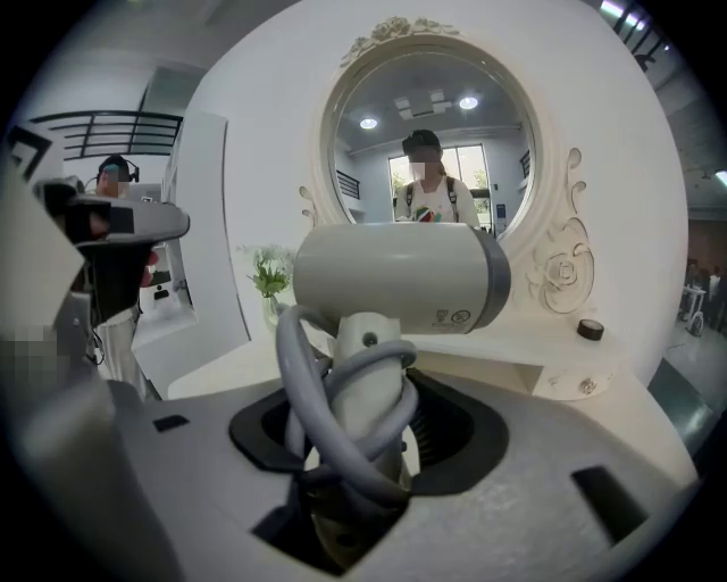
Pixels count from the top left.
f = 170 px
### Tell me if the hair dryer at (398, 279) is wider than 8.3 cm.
No

